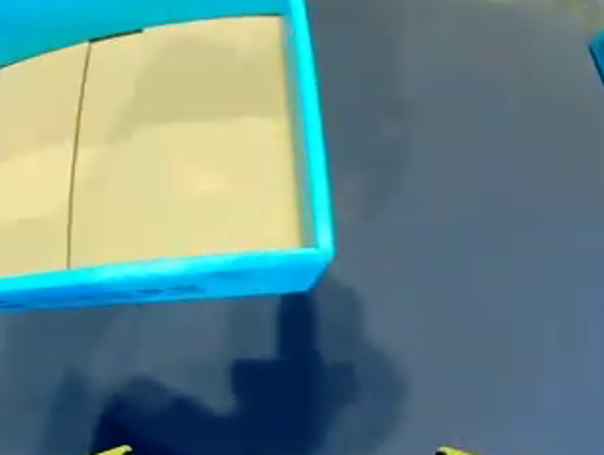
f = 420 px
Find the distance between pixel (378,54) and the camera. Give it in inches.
~16 in
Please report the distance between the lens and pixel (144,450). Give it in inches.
~12 in
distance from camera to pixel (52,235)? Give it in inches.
~13 in
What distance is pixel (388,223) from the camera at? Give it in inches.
~14 in
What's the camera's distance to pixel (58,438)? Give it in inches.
~12 in
